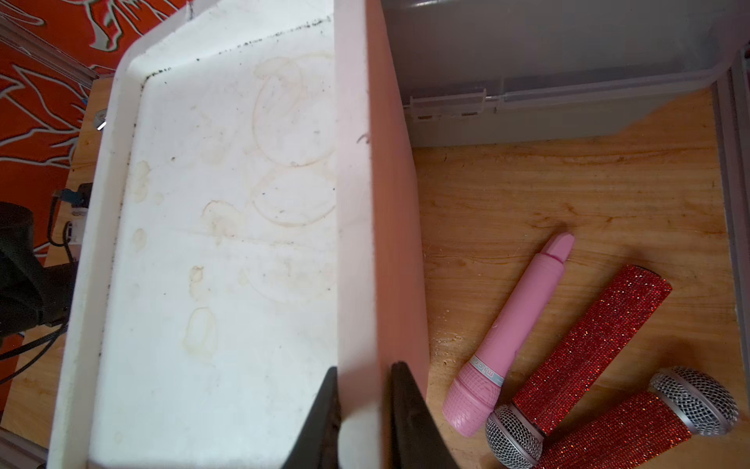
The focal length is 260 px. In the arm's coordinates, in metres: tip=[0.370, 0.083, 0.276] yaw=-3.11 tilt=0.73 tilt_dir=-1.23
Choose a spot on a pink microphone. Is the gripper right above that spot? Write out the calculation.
Pink microphone: at (475, 388)
Going straight down, the gripper lands at: (371, 379)
Gap right in the image ≈ 0.053 m
Gap up in the image ≈ -0.063 m
Image right, in the arm's axes = (cos(yaw), sin(yaw)) = (cos(-3.11), sin(-3.11)) = (-1.000, -0.032)
Image up, in the arm's axes = (-sin(yaw), cos(yaw)) = (0.032, -1.000)
Move = gap right · image right + gap up · image up = 0.053 · (-1.000, -0.032) + (-0.063) · (0.032, -1.000) = (-0.055, 0.061) m
New position = tip + move = (0.370, 0.083) + (-0.055, 0.061) = (0.315, 0.144) m
Distance to move = √((-0.055)² + 0.061²) = 0.082 m
Lined up (within 0.02 m)? 0.082 ≥ 0.02, so no
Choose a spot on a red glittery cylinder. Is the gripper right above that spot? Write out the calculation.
Red glittery cylinder: at (636, 292)
Going straight down, the gripper lands at: (371, 379)
Gap right in the image ≈ 0.211 m
Gap up in the image ≈ 0.030 m
Image right, in the arm's axes = (cos(yaw), sin(yaw)) = (cos(-3.11), sin(-3.11)) = (-1.000, -0.032)
Image up, in the arm's axes = (-sin(yaw), cos(yaw)) = (0.032, -1.000)
Move = gap right · image right + gap up · image up = 0.211 · (-1.000, -0.032) + 0.030 · (0.032, -1.000) = (-0.210, -0.037) m
New position = tip + move = (0.370, 0.083) + (-0.210, -0.037) = (0.160, 0.046) m
Distance to move = √((-0.210)² + (-0.037)²) = 0.213 m
Lined up (within 0.02 m)? 0.213 ≥ 0.02, so no
